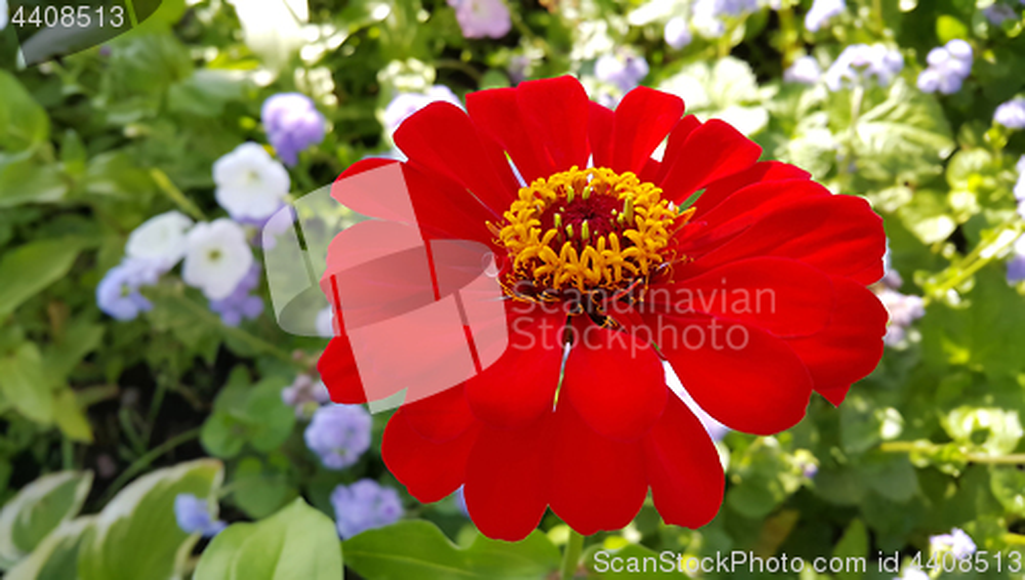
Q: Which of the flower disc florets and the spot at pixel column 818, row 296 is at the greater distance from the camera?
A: The flower disc florets.
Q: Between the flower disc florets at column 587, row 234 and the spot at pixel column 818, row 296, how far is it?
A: 3.8 centimeters.
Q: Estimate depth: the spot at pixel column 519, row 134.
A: 14.6 centimeters.
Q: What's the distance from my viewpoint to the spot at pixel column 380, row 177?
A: 13.7 centimeters.
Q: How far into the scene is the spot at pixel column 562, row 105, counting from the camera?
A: 14.4 centimeters.
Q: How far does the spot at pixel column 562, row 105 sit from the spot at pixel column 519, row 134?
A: 0.9 centimeters.
